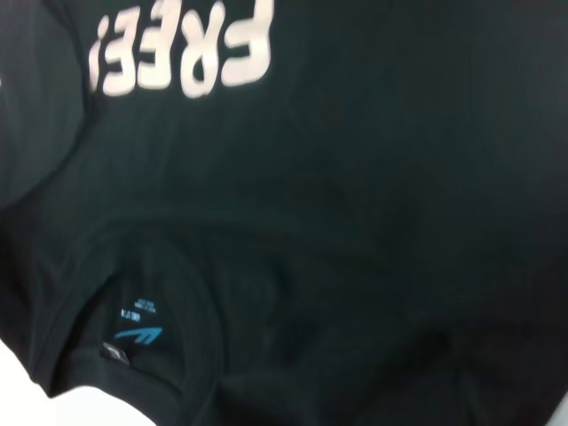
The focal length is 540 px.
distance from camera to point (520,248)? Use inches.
7.4 inches.
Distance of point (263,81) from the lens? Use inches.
10.7 inches.
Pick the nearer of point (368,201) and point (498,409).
Point (498,409).
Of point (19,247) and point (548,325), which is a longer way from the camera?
Point (19,247).
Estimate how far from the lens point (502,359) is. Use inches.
7.4 inches.
